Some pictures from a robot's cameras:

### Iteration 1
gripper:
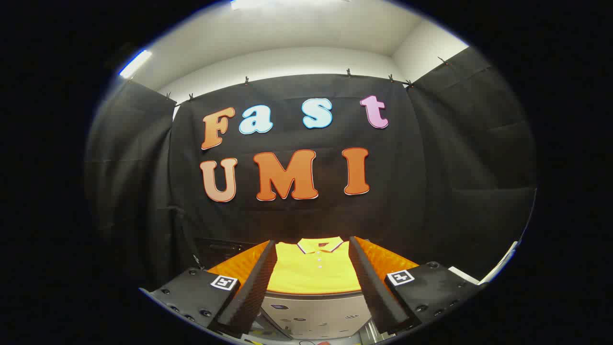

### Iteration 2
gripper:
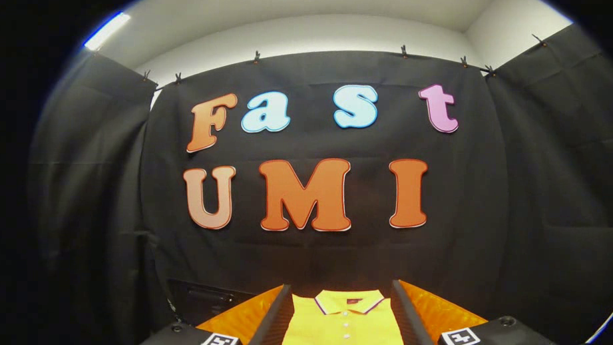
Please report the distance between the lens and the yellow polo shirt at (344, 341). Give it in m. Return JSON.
{"estimate_m": 0.278}
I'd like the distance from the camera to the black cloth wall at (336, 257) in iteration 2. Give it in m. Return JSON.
{"estimate_m": 0.809}
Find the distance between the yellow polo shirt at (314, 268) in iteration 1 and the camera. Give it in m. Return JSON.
{"estimate_m": 0.381}
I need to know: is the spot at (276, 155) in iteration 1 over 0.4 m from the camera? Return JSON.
{"estimate": true}
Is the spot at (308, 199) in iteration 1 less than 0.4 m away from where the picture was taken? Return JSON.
{"estimate": false}
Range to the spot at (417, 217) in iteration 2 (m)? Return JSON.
{"estimate_m": 0.772}
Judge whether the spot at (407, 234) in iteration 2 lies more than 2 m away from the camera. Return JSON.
{"estimate": false}
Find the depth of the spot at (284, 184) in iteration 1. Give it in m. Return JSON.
{"estimate_m": 0.904}
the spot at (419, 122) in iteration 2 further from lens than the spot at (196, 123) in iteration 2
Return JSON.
{"estimate": false}
